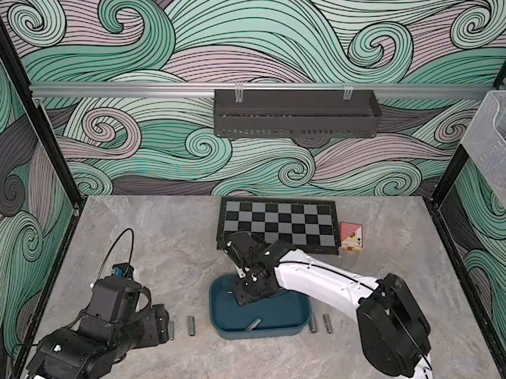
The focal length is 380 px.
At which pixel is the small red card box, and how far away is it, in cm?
(351, 234), 111.9 cm
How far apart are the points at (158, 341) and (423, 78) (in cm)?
89.3
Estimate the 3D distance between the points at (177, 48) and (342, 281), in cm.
68.5
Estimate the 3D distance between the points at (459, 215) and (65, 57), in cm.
118.7
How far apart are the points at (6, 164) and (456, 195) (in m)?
1.262
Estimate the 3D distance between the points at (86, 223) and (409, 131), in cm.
99.6
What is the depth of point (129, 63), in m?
0.939
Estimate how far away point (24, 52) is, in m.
0.913
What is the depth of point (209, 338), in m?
0.932
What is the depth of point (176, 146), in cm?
112.4
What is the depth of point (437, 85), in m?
0.968
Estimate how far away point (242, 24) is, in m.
0.867
